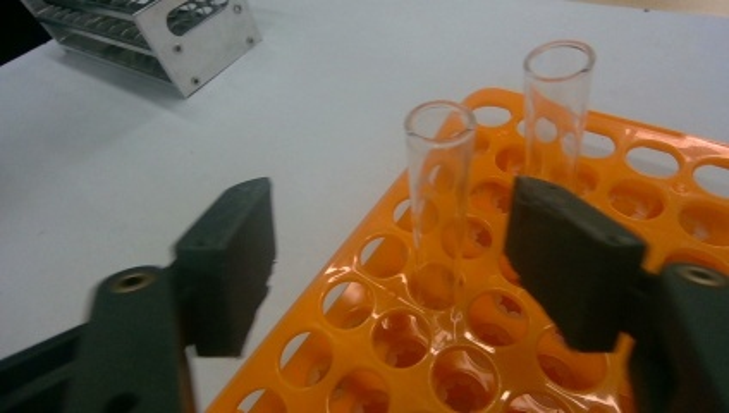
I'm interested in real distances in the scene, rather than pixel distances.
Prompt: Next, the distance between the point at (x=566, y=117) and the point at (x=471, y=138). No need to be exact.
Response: about 31 mm

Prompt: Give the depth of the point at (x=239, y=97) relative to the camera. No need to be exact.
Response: about 314 mm

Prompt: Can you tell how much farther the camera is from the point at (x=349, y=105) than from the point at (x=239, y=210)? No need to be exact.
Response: about 199 mm

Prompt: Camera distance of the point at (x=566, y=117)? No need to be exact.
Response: about 92 mm

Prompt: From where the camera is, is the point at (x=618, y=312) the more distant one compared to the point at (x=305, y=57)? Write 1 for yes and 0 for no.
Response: 0

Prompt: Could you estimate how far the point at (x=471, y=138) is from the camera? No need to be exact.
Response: about 79 mm

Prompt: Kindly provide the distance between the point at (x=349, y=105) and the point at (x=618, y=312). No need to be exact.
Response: about 239 mm

